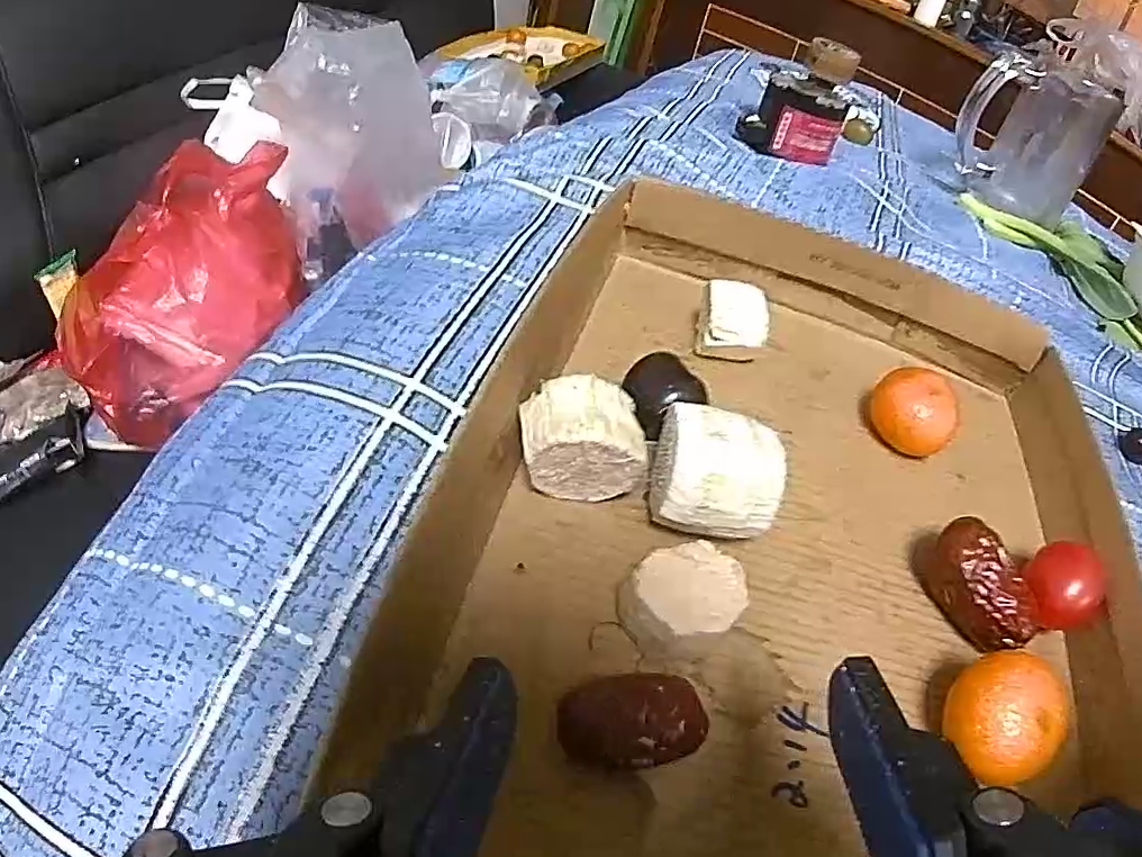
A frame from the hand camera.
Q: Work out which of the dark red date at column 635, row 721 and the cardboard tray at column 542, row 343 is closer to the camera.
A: Looks like the dark red date.
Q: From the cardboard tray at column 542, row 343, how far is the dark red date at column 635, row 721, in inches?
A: They're about 4.6 inches apart.
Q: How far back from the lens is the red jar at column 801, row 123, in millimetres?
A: It's about 394 millimetres away.
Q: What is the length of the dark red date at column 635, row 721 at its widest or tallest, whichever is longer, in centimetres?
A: close to 3.3 centimetres
